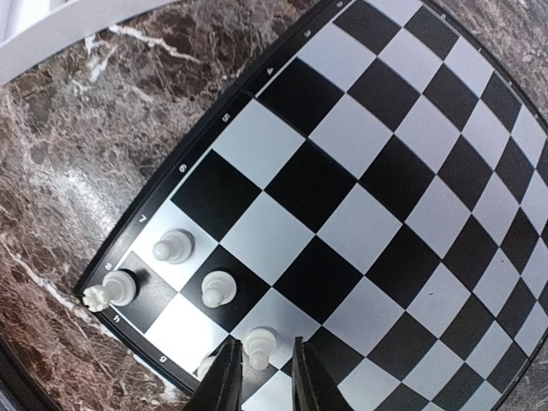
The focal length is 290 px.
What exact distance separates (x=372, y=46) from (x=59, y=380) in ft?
0.957

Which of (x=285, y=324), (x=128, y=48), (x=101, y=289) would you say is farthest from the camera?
(x=128, y=48)

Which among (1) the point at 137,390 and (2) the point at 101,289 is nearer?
(2) the point at 101,289

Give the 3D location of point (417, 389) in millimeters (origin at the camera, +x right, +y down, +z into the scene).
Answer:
(87, 105, 131)

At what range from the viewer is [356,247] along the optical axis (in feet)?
0.438

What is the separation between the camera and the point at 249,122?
0.444 ft

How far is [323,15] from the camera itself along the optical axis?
0.138 metres

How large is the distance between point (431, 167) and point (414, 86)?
0.149ft

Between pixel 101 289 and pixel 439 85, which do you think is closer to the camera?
pixel 101 289

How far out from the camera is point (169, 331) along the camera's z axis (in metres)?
0.131

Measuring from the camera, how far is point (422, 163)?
0.135m

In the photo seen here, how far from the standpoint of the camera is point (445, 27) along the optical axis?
5.45 inches

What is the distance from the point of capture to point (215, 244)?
0.437 ft

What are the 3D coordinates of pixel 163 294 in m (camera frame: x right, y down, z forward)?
(-0.049, 0.043, 0.132)

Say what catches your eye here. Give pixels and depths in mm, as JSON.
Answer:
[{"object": "white pawn", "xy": [259, 353], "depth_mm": 122}, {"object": "notched crown", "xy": [96, 298], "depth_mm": 106}]

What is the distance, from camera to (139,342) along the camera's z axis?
13.1 cm

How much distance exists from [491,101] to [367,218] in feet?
0.378

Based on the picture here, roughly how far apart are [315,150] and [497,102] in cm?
12.9
